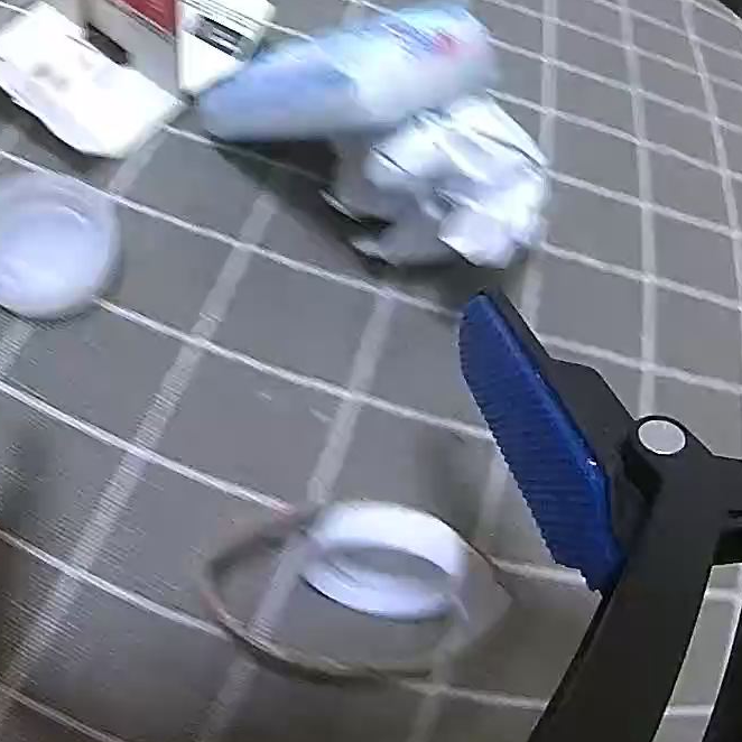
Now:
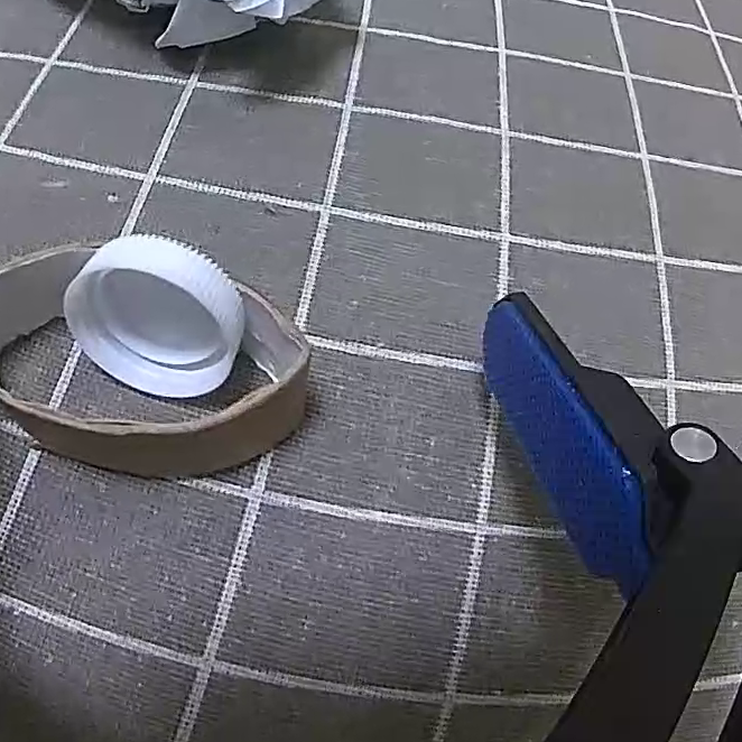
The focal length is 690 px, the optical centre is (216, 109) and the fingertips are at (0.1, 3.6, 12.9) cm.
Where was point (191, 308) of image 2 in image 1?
[428, 568]
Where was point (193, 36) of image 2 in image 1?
[403, 254]
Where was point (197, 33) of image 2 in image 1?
[408, 252]
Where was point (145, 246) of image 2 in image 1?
[398, 521]
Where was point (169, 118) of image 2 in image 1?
[369, 331]
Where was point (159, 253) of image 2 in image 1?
[412, 529]
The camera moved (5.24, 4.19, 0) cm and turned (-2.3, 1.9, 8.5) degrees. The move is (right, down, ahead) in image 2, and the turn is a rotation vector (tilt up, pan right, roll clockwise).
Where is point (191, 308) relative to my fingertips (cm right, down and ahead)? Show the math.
In image 1: (428, 568)
Lens distortion: too large to triangulate
Estimated depth ≈ 11.1 cm
Right of the camera = (x - centre x) * depth / focal length = (191 - 216) * 11.1 / 690 = -0.4 cm
Down from the camera = (y - centre y) * depth / focal length = (308 - 109) * 11.1 / 690 = 3.2 cm
Offset = (right, down, depth) - fingertips = (-0.4, 3.2, 11.1) - (0.1, 3.6, 12.9) = (-0.5, -0.4, -1.8) cm
Would the fingertips close on that exact spot? yes
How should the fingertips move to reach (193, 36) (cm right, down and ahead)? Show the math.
In image 1: (403, 254)
Lens distortion: small
Corrected for the turn = (403, 254) rotated by (2.3, -1.9, -8.5) degrees = (395, 197)
Disparity in x = 395 - 193 = 202 px
Pixels from centre = 395 - 216 = 179 px
Depth = (focal length * move right - pixels from centre * move ahead) / disparity = (690 * 5.24 - 179 * 0) / 202 = (3615.6 - 0) / 202 = 3615.6 / 202 = 17.9 cm
Right of the camera = (x - centre x) * depth / focal length = (193 - 216) * 17.9 / 690 = -0.6 cm
Down from the camera = (y - centre y) * depth / focal length = (36 - 109) * 17.9 / 690 = -1.9 cm
Offset = (right, down, depth) - fingertips = (-0.6, -1.9, 17.9) - (0.1, 3.6, 12.9) = (-0.7, -5.5, 5.0) cm
Would the fingertips close on that exact spot? no
